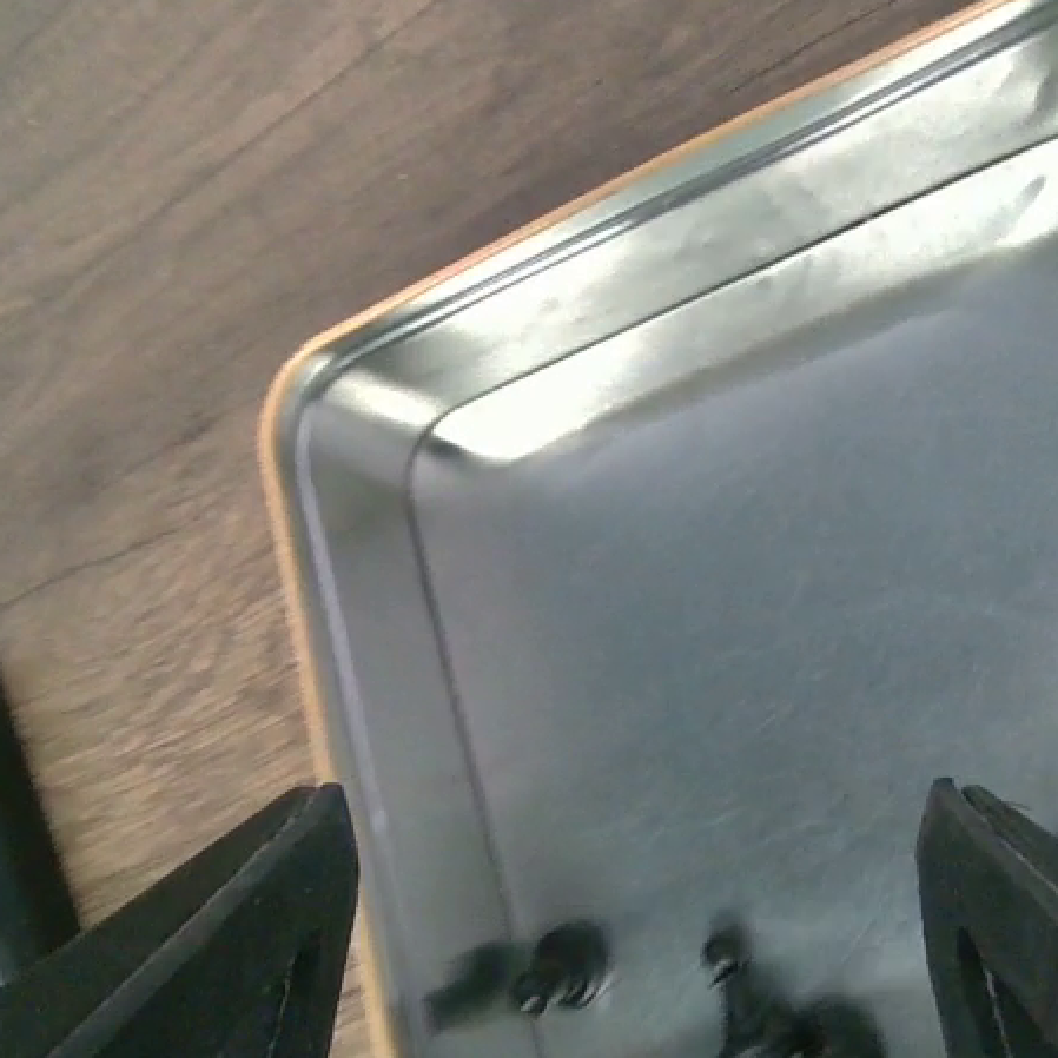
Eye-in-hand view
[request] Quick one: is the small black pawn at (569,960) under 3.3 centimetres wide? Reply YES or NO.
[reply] YES.
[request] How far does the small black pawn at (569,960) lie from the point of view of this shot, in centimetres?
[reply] 18.9
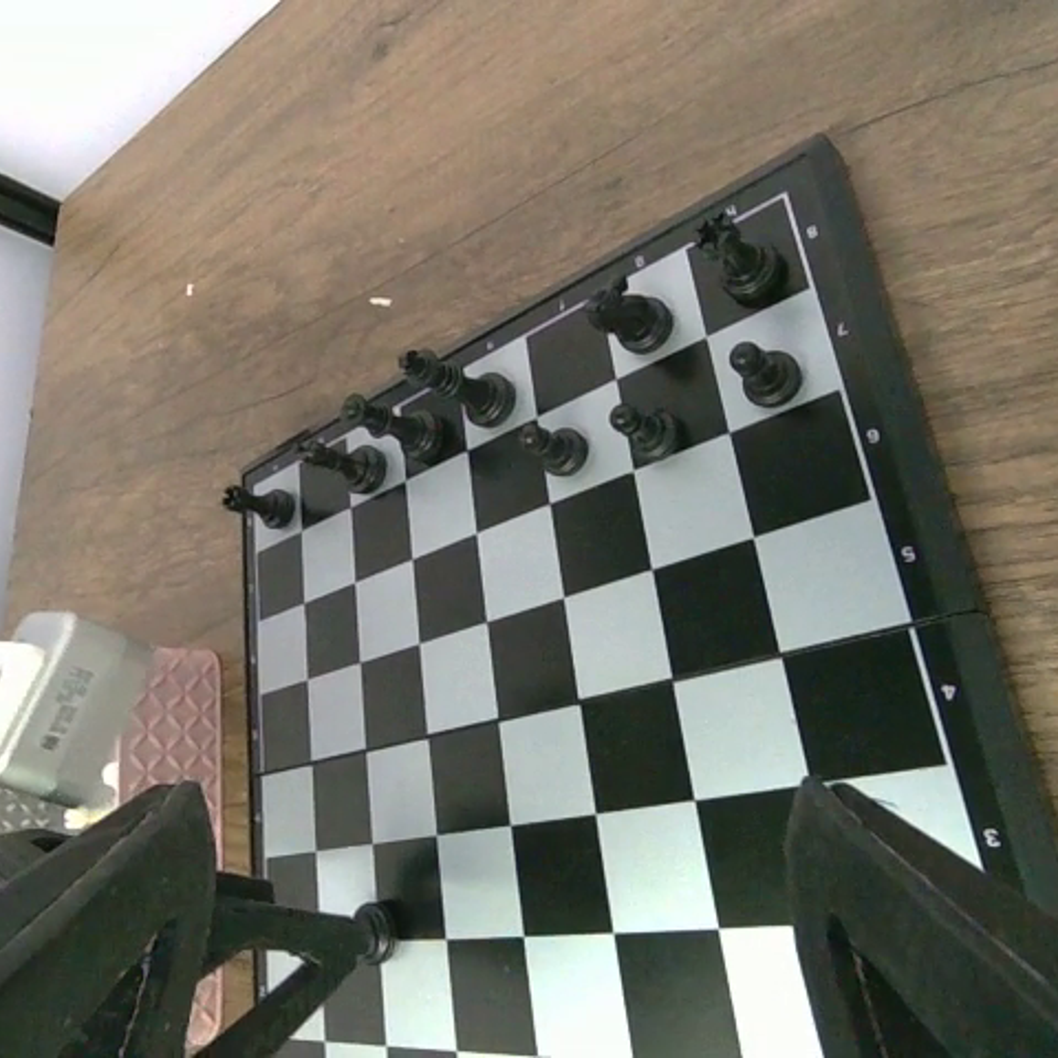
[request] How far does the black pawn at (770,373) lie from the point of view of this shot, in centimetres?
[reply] 22.8
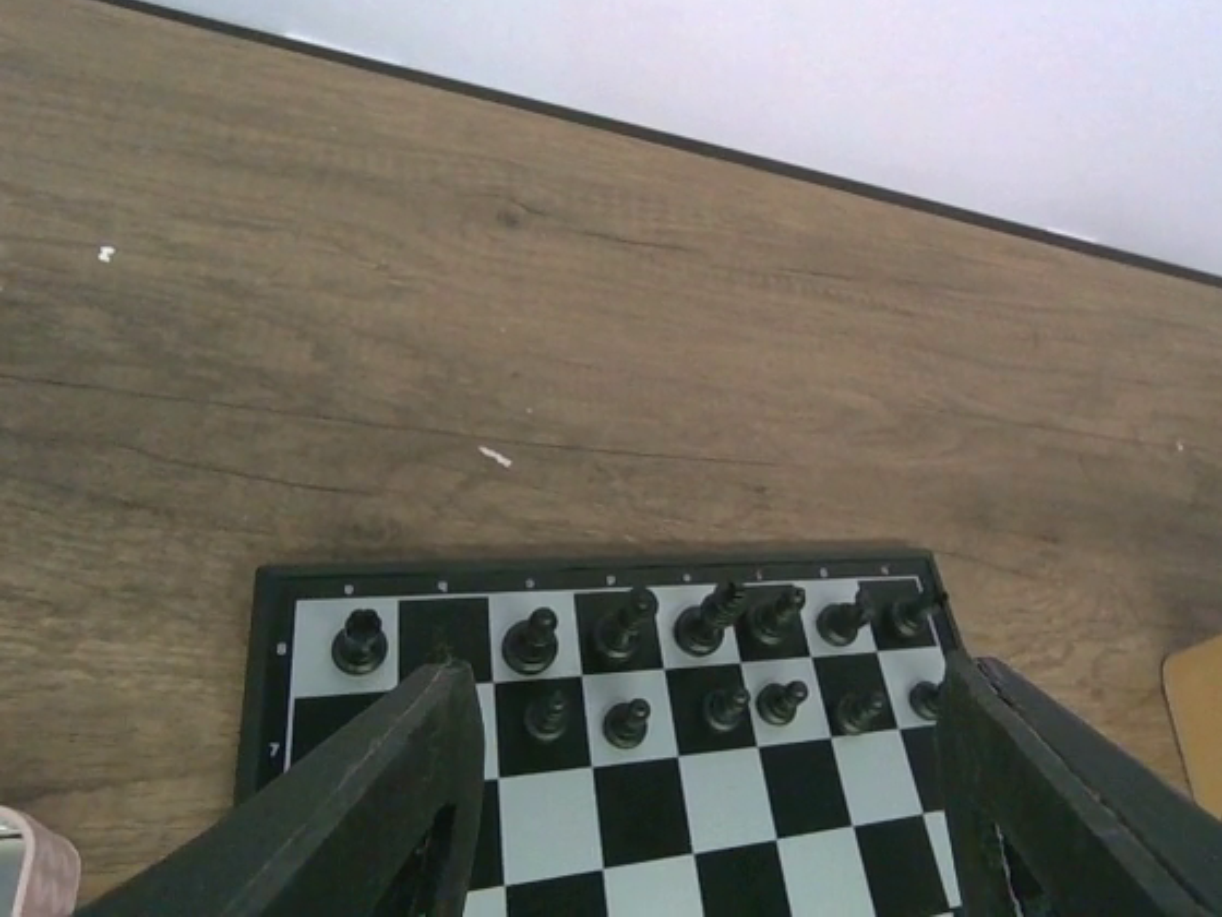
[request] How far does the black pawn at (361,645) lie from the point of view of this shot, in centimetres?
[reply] 27.3
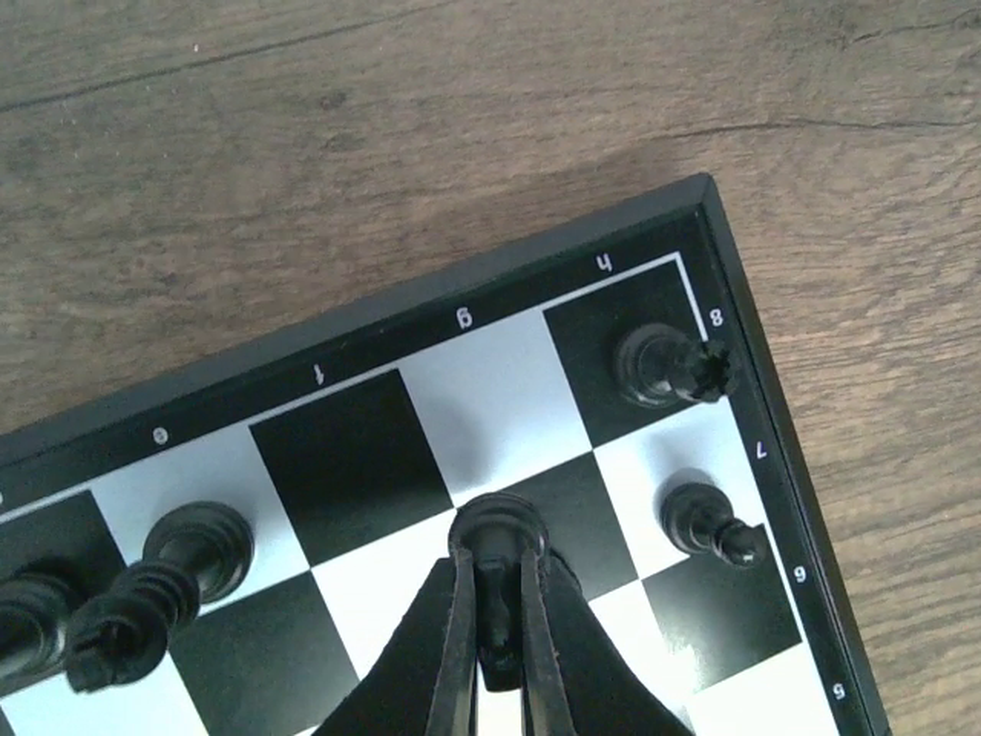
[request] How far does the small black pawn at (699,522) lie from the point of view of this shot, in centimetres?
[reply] 12.5
